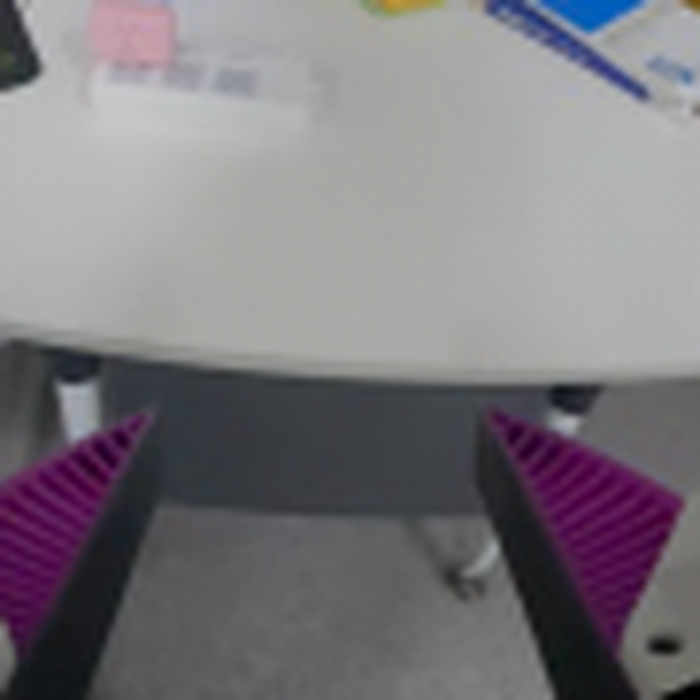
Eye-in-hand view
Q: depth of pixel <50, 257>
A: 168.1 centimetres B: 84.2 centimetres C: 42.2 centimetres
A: C
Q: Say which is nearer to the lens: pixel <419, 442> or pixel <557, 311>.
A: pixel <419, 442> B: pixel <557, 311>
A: B
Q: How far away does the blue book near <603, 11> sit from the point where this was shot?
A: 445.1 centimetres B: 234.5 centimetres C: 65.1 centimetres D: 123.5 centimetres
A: C
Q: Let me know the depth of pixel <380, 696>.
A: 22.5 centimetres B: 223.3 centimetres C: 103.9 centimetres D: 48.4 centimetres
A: C
